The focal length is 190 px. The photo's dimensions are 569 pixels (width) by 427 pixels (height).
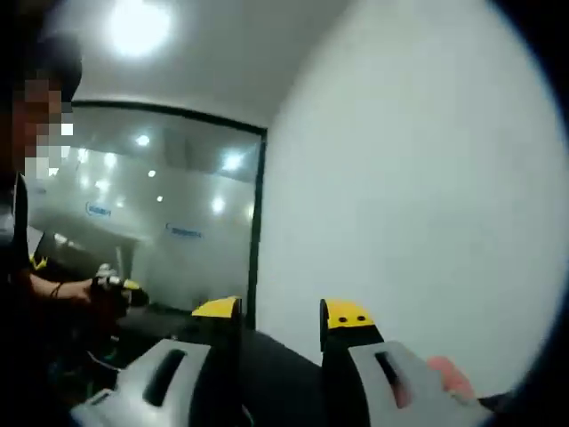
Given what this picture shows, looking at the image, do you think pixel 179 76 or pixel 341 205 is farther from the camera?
pixel 179 76

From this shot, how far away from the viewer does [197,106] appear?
1295 mm

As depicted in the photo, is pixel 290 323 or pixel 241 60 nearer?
pixel 290 323

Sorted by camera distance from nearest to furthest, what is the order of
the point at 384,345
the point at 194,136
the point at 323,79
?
1. the point at 384,345
2. the point at 323,79
3. the point at 194,136

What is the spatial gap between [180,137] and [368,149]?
51.37 inches

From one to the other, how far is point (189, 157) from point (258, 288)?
992mm

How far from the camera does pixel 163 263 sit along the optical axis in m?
0.890

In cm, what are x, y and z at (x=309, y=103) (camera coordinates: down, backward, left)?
(-57.3, -85.8, -14.2)

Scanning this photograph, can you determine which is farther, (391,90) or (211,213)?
(211,213)

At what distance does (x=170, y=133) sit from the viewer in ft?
3.789

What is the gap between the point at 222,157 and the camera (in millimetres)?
1303

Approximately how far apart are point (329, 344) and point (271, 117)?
1.673 meters

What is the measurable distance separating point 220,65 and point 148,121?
2.344 feet

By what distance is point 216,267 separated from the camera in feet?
3.378

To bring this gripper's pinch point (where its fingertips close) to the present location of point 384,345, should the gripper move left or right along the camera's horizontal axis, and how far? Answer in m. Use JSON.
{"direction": "right", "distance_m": 0.028}

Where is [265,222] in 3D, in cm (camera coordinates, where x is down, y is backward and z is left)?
(5.7, -113.1, 10.4)

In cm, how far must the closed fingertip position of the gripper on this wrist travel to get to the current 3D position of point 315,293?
48.4

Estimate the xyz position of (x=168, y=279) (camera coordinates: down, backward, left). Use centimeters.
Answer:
(37.5, -87.6, 64.5)

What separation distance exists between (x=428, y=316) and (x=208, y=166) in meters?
1.365

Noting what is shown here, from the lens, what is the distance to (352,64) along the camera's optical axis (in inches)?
21.31

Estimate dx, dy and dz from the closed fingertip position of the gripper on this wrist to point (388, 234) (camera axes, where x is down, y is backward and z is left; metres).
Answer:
(-0.009, -0.236, -0.219)

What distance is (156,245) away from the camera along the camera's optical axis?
902mm

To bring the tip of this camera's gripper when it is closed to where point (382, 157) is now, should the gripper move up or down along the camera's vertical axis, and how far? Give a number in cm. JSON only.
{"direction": "up", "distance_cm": 19.3}

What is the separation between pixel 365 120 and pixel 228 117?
1331 millimetres

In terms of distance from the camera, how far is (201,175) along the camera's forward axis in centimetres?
117.4

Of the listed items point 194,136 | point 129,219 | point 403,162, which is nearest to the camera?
point 403,162

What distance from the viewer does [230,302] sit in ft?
0.318
